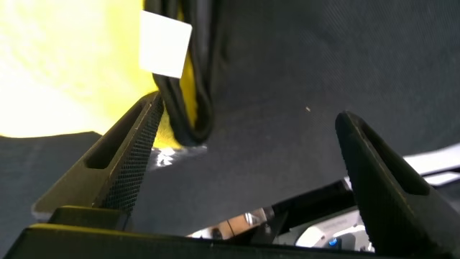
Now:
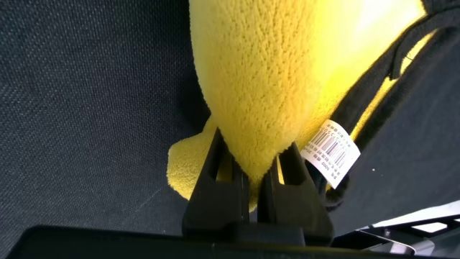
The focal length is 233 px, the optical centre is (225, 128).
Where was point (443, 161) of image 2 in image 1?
[413, 95]
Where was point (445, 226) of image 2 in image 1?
[456, 175]
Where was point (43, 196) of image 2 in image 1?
out of view
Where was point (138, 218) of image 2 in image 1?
[15, 188]
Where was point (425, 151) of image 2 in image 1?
[376, 84]
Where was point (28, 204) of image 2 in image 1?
out of view
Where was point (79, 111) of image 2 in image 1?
out of view
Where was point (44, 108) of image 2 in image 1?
out of view
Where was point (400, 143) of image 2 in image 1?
[327, 76]
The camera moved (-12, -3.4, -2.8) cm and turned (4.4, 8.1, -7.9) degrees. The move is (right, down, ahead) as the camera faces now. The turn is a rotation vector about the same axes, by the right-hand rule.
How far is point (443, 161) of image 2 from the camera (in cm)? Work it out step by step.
In image 1: (413, 95)
Lens distortion: small
Corrected for the turn = (413, 95) rotated by (-4.4, -8.1, 7.9) degrees = (365, 137)
Shift in x = 365 - 443 = -78 px
Pixels from centre = 365 - 225 = 140 px
Depth = (focal length * move right - pixels from centre * move ahead) / shift = (233 * (-12) - 140 * (-2.8)) / (-78) = (-2796 - (-392)) / (-78) = -2404 / (-78) = 30.8 cm
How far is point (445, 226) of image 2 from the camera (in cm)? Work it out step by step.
In image 1: (456, 175)
Lens distortion: small
Corrected for the turn = (456, 175) rotated by (-4.4, -8.1, 7.9) degrees = (394, 214)
Shift in x = 394 - 445 = -51 px
Pixels from centre = 394 - 225 = 169 px
Depth = (focal length * move right - pixels from centre * move ahead) / shift = (233 * (-12) - 169 * (-2.8)) / (-51) = (-2796 - (-473.2)) / (-51) = -2322.8 / (-51) = 45.5 cm
